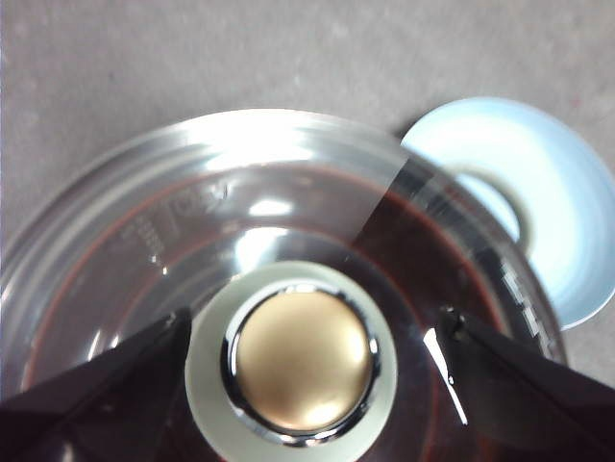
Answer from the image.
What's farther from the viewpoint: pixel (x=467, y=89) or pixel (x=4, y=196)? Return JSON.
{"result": "pixel (x=467, y=89)"}
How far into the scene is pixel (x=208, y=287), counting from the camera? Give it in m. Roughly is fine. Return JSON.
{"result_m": 0.24}
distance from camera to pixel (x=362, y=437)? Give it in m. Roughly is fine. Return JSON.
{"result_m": 0.14}
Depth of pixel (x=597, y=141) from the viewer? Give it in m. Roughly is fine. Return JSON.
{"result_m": 0.42}
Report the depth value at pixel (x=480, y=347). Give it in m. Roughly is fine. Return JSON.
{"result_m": 0.11}
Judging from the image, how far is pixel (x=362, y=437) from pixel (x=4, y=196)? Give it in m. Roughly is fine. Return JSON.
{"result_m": 0.32}
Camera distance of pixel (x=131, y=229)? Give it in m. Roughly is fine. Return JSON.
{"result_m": 0.21}
